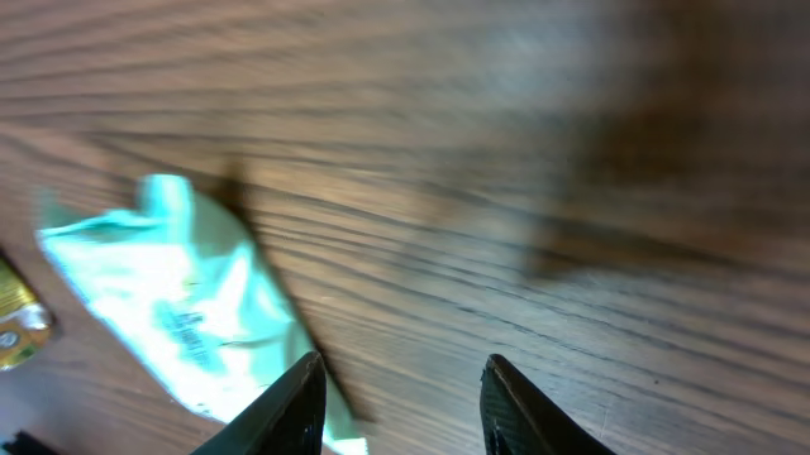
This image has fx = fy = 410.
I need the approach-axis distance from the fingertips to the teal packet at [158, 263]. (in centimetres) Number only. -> 3
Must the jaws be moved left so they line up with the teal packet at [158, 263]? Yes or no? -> Yes
